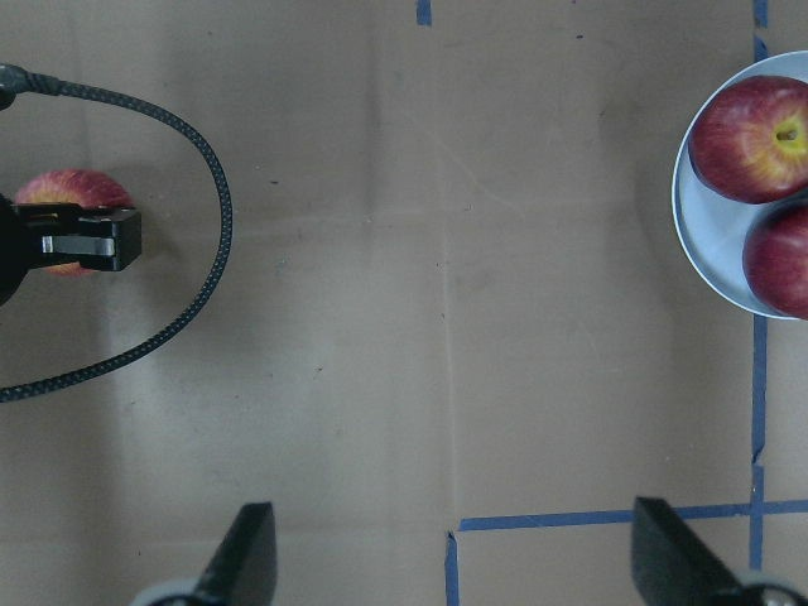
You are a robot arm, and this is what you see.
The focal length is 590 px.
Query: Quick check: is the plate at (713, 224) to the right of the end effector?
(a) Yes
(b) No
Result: a
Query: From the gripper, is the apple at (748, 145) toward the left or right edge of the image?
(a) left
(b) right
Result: b
